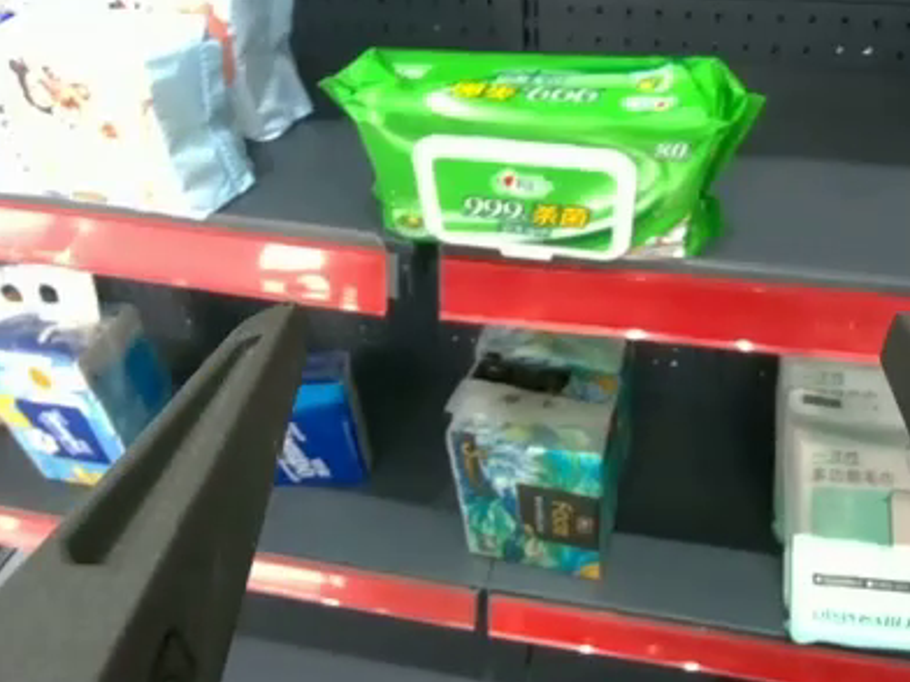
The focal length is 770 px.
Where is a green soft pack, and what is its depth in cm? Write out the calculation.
Position in the image: (551, 156)
Opposite edges: (538, 256), (544, 54)
Size in pixels = √((544 − 538)² + (256 − 54)²) = 202 px
Actual size ≈ 10.7 cm
Depth = focal length × actual size / size in pixels = 770 × 10.7 / 202 = 40.8 cm
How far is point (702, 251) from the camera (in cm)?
43.8
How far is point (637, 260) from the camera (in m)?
0.434
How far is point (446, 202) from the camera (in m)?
0.418
